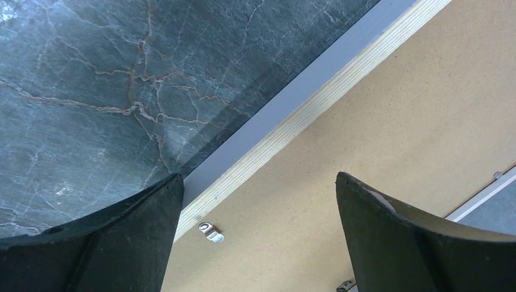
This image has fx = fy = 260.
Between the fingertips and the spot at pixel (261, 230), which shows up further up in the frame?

The fingertips.

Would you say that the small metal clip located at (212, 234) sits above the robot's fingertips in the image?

No.

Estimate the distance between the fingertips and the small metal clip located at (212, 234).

2.3 in.

